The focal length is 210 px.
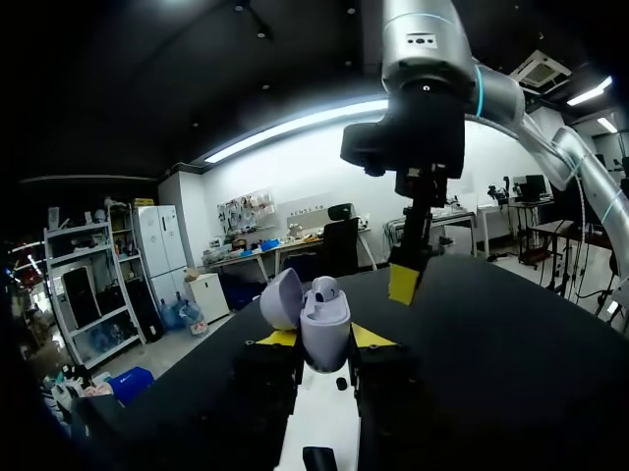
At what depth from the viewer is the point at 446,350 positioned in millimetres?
209

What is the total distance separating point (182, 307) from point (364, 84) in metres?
3.91

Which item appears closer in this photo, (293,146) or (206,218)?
(293,146)

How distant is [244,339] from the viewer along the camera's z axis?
359 millimetres

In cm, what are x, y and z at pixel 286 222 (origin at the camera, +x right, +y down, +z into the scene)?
(-67.2, -39.2, 322.2)

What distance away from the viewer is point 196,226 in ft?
10.34

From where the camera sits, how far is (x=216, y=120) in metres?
2.71

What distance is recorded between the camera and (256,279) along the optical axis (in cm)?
318.8

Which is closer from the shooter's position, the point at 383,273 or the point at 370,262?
the point at 383,273

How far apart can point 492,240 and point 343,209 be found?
9.125 feet

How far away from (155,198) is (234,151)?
197.1 cm

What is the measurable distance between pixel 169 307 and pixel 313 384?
2895 mm

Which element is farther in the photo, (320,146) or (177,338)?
(320,146)

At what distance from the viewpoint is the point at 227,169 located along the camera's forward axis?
3349mm

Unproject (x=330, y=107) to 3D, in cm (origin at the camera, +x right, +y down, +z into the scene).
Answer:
(2.3, -192.3, 238.9)

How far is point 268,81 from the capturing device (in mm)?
2269

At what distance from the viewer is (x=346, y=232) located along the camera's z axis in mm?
2069
